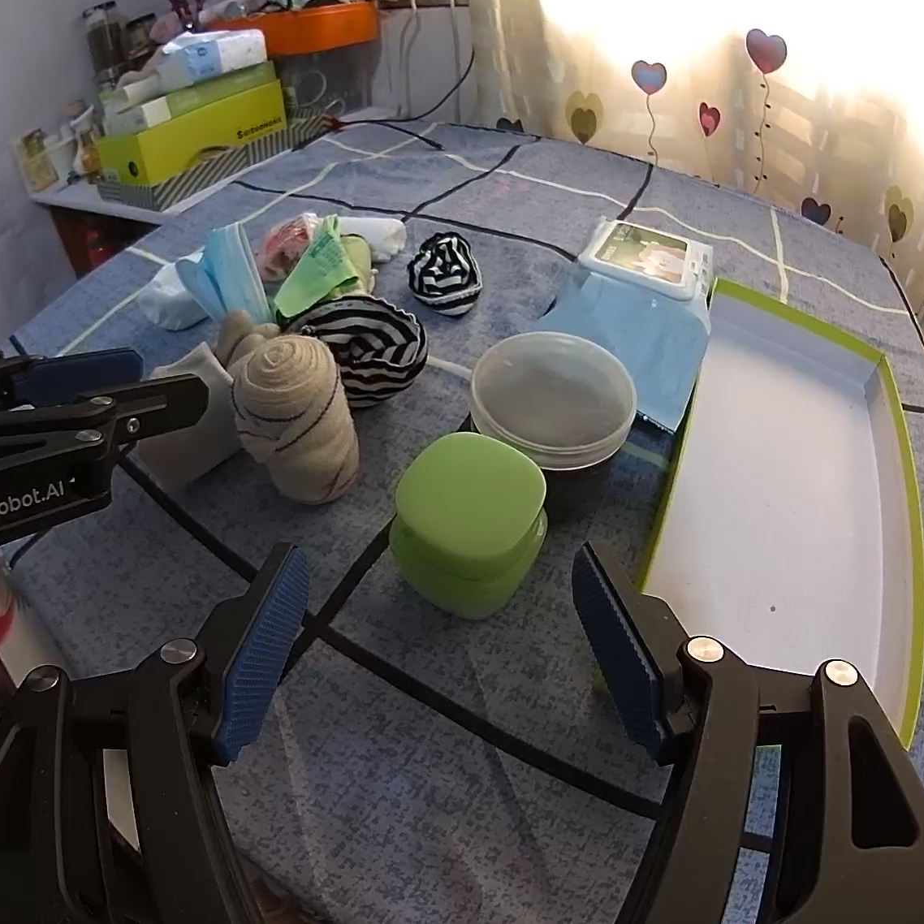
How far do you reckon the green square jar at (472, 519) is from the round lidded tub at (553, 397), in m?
Just about 0.067m.

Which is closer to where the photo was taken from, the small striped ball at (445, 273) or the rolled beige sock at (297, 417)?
The rolled beige sock is in front.

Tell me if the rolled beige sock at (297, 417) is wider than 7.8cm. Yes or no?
No

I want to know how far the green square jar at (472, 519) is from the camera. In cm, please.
It's roughly 16.1cm from the lens.

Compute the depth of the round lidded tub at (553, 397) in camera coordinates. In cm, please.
Approximately 20.0cm.

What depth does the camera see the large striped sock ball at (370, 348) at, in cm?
25.7cm from the camera.

